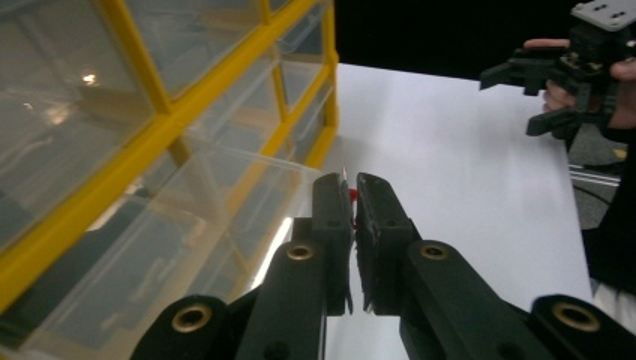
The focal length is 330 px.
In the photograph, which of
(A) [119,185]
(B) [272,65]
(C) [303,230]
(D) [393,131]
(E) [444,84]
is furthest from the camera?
(E) [444,84]

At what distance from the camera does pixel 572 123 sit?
334 millimetres

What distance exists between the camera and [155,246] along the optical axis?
170 millimetres

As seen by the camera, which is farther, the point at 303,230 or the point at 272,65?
the point at 272,65

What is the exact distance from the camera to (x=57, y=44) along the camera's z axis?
0.12m

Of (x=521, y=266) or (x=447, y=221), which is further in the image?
(x=447, y=221)

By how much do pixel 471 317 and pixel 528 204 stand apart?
1.332 ft

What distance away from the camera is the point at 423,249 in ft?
0.23

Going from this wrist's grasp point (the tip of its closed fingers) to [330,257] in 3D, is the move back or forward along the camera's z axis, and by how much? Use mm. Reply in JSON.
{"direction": "back", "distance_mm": 34}

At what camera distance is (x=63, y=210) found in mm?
133

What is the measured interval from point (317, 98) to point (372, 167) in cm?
12.6

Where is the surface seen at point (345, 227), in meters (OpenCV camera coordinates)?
(0.007, 0.012, 0.079)

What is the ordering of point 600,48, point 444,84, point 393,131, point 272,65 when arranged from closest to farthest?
point 272,65
point 600,48
point 393,131
point 444,84

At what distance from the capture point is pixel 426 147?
46.2 cm

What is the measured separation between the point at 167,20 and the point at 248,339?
6.63 inches

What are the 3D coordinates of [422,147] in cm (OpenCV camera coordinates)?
(15.1, -4.5, 46.3)

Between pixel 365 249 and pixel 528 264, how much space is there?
0.33m

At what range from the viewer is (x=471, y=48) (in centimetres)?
62.3

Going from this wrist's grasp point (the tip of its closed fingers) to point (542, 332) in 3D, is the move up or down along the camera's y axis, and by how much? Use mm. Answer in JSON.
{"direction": "down", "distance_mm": 20}

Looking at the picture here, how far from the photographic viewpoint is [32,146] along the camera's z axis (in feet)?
0.40

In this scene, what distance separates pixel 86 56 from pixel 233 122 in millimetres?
108

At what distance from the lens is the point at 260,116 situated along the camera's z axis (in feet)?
0.90

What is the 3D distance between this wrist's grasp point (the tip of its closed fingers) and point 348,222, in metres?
0.03

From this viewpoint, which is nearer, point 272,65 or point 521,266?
point 272,65

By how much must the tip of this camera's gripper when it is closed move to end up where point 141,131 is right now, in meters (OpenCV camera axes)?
(-0.100, -0.031, 0.052)

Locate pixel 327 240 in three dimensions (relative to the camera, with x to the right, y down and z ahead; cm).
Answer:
(0.3, 1.5, 7.8)

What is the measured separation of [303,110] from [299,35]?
3.30 inches
